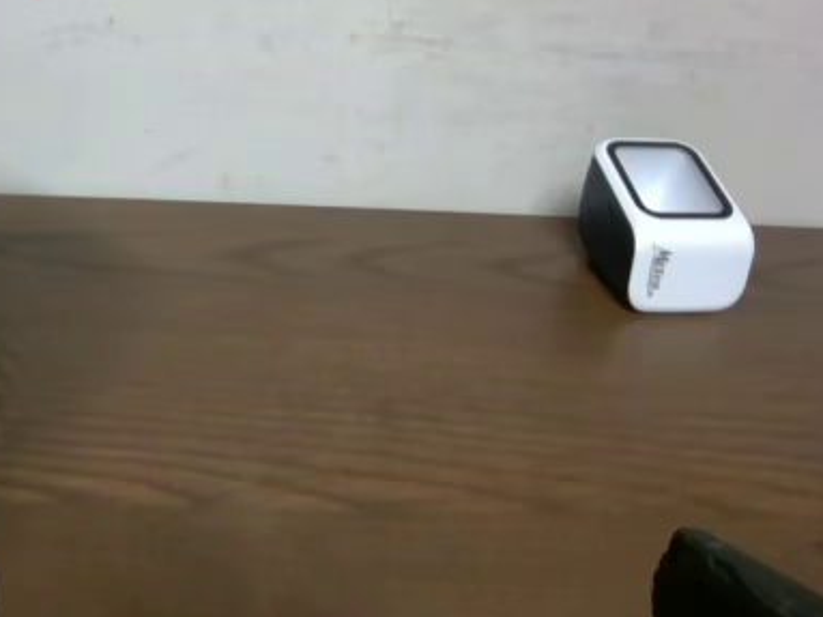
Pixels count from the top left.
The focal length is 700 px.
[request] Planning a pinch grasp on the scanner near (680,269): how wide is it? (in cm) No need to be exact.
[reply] About 11 cm.
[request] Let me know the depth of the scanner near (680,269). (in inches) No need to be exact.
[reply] About 18 in from the camera.
